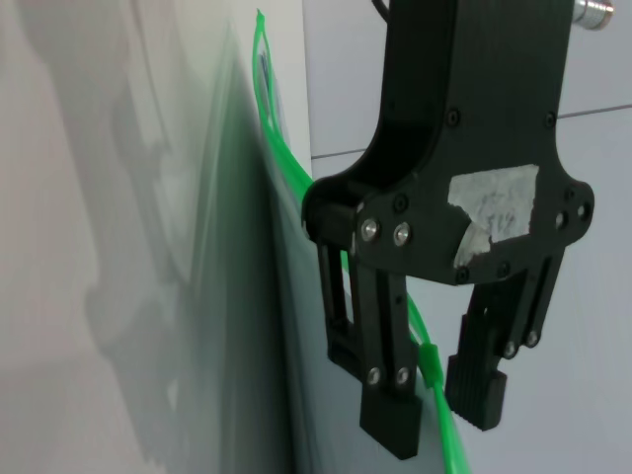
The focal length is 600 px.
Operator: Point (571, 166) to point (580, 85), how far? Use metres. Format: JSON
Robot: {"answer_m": 0.072}
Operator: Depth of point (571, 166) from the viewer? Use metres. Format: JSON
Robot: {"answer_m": 0.482}
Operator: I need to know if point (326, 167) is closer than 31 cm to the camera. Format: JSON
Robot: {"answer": false}
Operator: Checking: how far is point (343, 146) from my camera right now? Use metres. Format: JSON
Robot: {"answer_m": 0.562}
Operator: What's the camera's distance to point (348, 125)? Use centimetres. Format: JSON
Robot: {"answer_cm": 56.1}
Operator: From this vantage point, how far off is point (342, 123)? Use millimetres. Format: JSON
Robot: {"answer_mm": 562}
